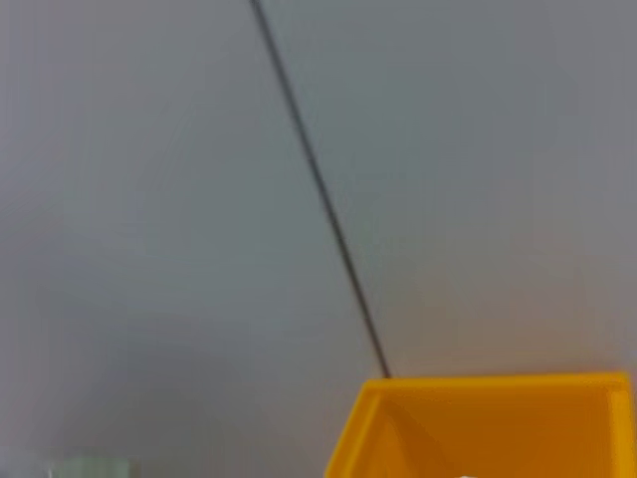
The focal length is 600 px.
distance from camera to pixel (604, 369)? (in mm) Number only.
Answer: 301
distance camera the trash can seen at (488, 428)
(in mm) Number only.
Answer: 326
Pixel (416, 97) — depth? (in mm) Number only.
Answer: 272
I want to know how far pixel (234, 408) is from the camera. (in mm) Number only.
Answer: 409
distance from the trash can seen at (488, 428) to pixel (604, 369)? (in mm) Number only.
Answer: 68
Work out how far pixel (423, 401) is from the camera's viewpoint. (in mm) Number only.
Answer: 333
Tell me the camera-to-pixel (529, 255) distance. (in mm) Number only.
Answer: 288
